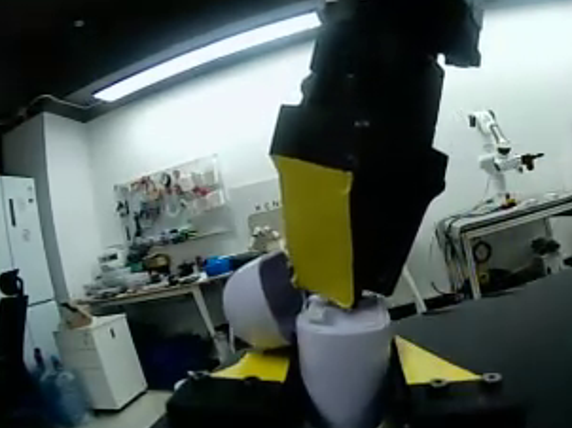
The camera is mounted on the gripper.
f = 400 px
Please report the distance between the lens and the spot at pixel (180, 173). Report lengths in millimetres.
~3477 millimetres.
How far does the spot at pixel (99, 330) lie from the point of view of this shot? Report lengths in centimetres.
~240 centimetres.
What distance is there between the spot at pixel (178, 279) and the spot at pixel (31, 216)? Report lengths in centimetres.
~150 centimetres.
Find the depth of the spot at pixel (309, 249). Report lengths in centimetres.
~9 centimetres.
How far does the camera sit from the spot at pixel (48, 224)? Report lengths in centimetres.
~317 centimetres.
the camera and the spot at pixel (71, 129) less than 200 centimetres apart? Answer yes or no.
No.
